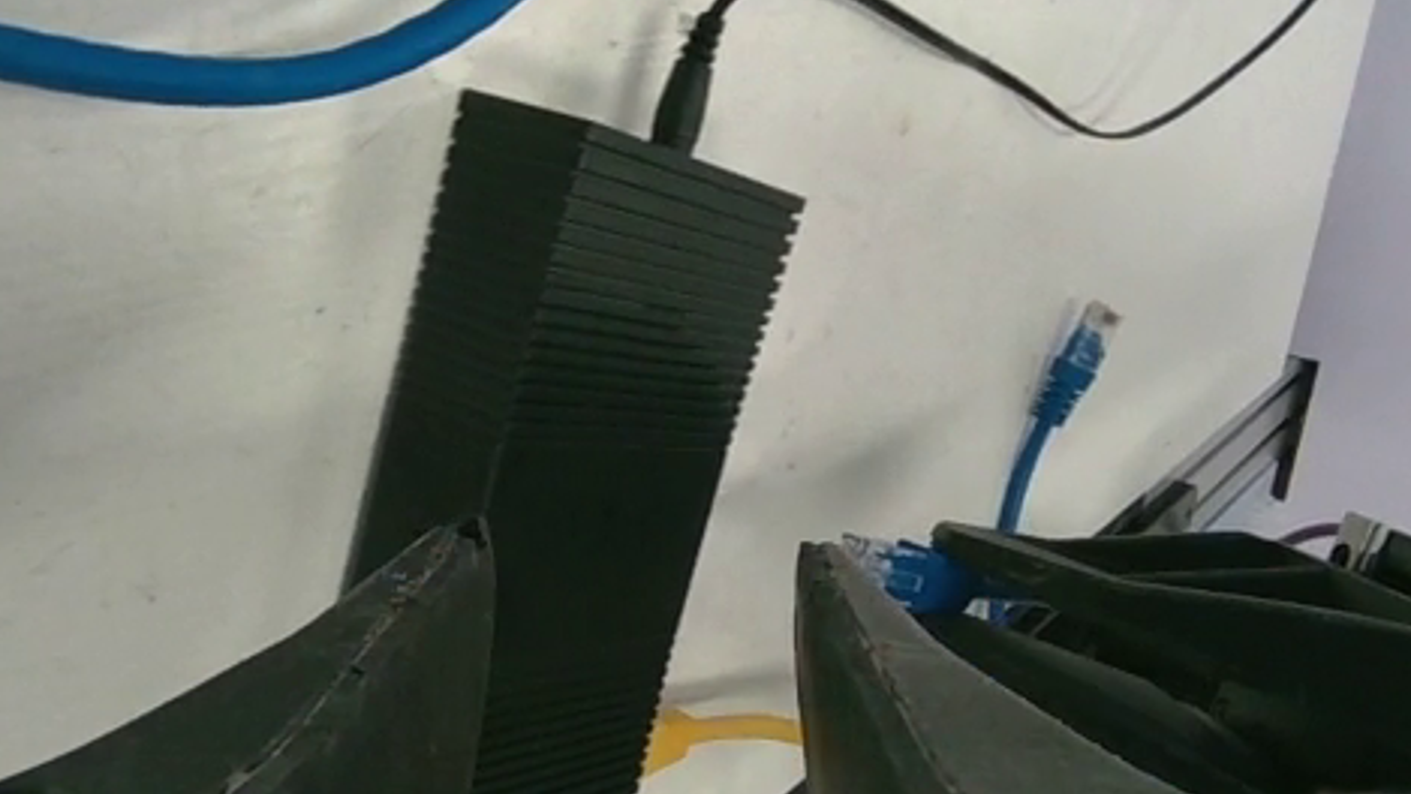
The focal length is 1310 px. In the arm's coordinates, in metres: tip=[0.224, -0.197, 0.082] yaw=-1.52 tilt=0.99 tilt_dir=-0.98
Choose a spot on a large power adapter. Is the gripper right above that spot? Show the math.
Large power adapter: at (606, 254)
Going straight down, the gripper lands at: (243, 390)
Offset right in the image ≈ 0.051 m
Offset up in the image ≈ 0.013 m
Image right, in the arm's axes = (cos(yaw), sin(yaw)) = (cos(-1.52), sin(-1.52)) = (0.051, -0.999)
Image up, in the arm's axes = (-sin(yaw), cos(yaw)) = (0.999, 0.051)
Move = offset right × image right + offset up × image up = 0.051 × (0.051, -0.999) + 0.013 × (0.999, 0.051) = (0.016, -0.050) m
Goal = tip + move = (0.224, -0.197) + (0.016, -0.050) = (0.240, -0.247) m
Distance to move = √(0.016² + (-0.050)²) = 0.052 m
Lined up (within 0.02 m)? 0.052 ≥ 0.02, so no
